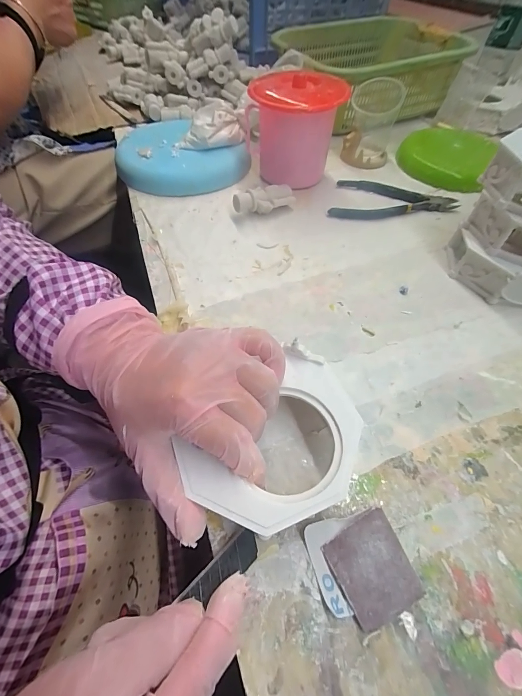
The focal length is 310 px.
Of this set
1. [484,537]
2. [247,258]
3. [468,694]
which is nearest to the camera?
[468,694]

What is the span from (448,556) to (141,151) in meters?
0.518

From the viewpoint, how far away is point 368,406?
24.2 centimetres

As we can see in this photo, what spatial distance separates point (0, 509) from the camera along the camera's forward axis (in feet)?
0.629

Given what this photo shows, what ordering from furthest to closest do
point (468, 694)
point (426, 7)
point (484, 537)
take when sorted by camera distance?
point (426, 7)
point (484, 537)
point (468, 694)

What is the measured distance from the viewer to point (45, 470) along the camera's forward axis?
0.261 m

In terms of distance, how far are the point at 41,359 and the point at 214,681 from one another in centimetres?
20.6

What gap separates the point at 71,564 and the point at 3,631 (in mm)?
51

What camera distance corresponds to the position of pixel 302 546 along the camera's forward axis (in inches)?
7.48

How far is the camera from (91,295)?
0.724 ft

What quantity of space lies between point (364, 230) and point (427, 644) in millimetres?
363

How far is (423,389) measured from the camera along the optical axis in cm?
25.1

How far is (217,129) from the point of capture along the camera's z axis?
0.408 metres

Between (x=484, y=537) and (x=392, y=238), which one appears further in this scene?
(x=392, y=238)

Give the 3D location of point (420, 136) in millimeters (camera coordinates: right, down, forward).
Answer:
(232, -306, 446)

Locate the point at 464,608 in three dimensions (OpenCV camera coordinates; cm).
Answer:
(11.6, 14.8, 17.5)

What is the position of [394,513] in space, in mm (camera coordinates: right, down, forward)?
(87, 108, 201)

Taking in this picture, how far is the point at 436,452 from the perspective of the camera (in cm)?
22.3

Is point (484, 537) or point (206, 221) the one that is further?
point (206, 221)

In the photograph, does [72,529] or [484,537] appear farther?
[72,529]

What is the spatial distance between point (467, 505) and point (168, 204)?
420 millimetres

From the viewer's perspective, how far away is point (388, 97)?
462 millimetres

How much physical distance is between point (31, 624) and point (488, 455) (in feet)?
1.107
